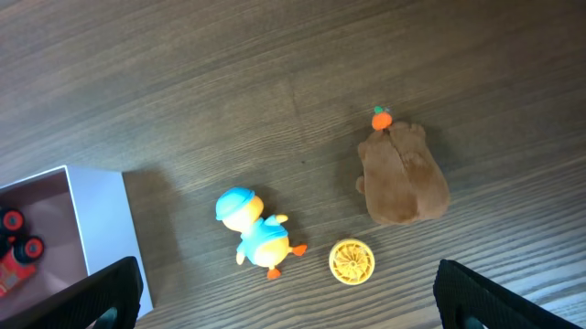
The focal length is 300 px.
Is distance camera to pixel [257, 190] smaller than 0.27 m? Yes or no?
No

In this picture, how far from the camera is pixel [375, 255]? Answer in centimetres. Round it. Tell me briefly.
Along the camera's viewing axis, pixel [375, 255] is 36 cm out.

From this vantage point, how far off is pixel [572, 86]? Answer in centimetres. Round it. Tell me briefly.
Looking through the camera, pixel [572, 86] is about 36 cm away.

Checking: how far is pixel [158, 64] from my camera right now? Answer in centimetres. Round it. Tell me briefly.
Pixel [158, 64] has a depth from the camera of 42 cm.

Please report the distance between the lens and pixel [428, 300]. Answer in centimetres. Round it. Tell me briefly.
Seen from the camera, pixel [428, 300] lies at a depth of 35 cm.

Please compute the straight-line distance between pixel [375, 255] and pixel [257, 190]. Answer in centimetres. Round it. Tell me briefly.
Straight-line distance, pixel [375, 255] to pixel [257, 190]: 17 cm.

